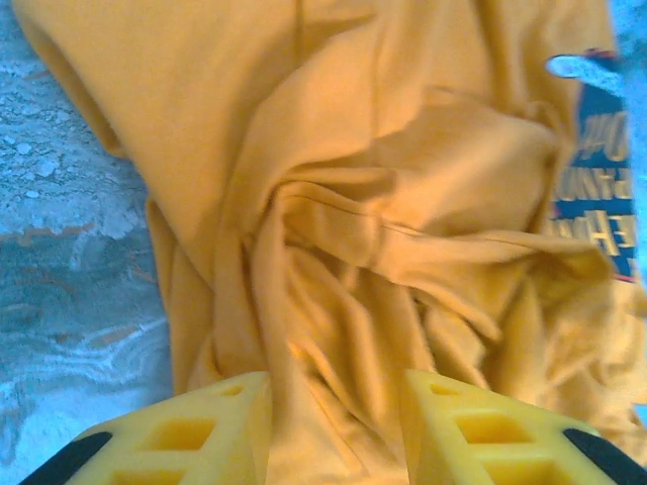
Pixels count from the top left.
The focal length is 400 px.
Query: In this image, is the shirt at pixel <354, 202> over 7 inches away from the camera? Return a boolean.
Result: false
Query: Give me the range from the camera to the dark graphic at pixel <596, 182>. (Unit: inches) Roughly is fine.
Result: around 10 inches
Query: camera to pixel <271, 88> distance pls
(Unit: inches) Roughly is fine.
Result: around 5 inches
Query: Along the viewing direction, how far away is pixel <148, 43> in inches? Roughly is fine.
Result: around 5 inches
Query: Looking at this photo, is pixel <196, 319> or pixel <554, 167> farther from where the picture was taken?
Result: pixel <554, 167>
Query: Pixel <347, 178> is how far from the camera in inches? Roughly is fine.
Result: around 5 inches
